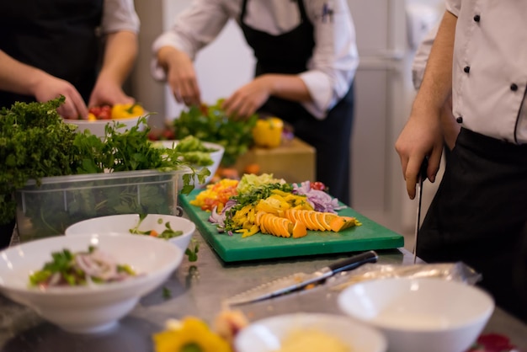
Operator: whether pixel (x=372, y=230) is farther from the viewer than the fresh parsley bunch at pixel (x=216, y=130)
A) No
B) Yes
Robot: A
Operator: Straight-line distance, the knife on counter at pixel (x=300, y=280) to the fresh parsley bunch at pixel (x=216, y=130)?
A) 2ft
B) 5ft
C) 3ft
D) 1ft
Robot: B
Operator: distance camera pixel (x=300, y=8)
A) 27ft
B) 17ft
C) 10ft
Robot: C
